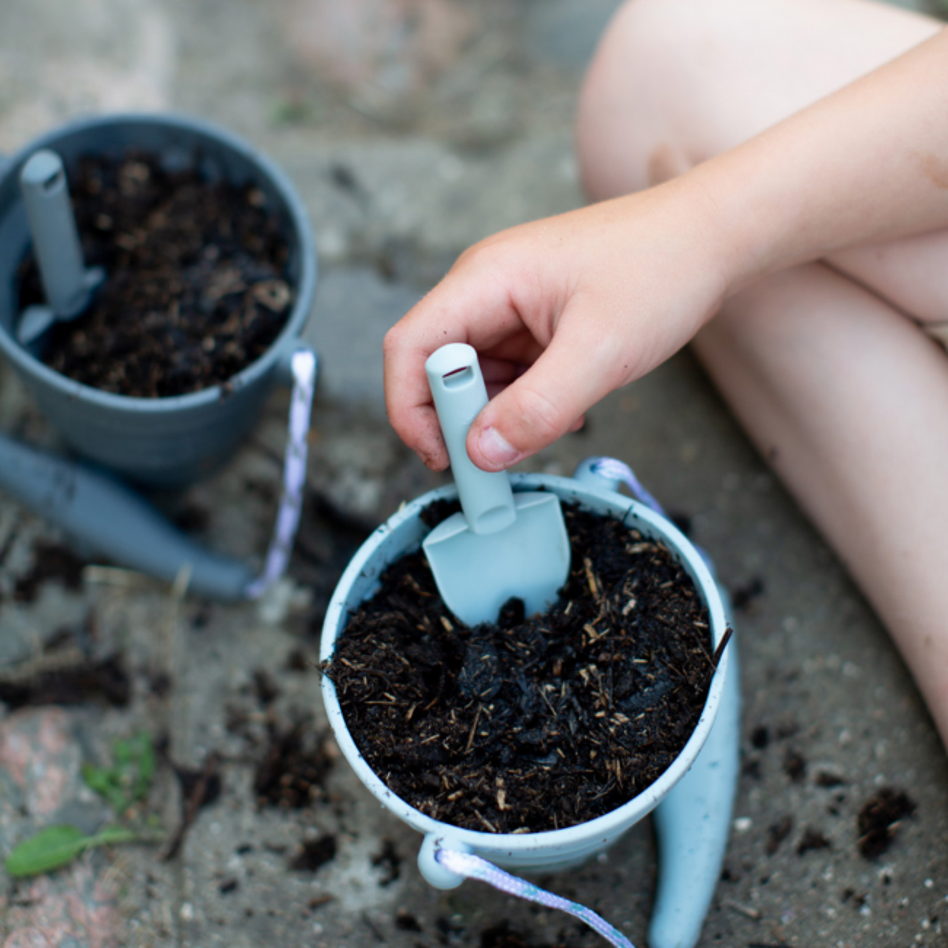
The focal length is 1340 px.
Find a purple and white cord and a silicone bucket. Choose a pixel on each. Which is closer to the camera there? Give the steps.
Purple and white cord: pixel (289, 474), depth ≈ 49.5 cm
Silicone bucket: pixel (547, 842), depth ≈ 37.9 cm
Compare the depths: 37.9 < 49.5
Answer: silicone bucket
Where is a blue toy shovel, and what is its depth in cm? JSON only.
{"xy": [490, 512], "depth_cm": 42.8}
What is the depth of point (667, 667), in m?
0.411
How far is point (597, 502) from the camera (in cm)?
44.1
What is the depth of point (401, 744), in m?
0.402
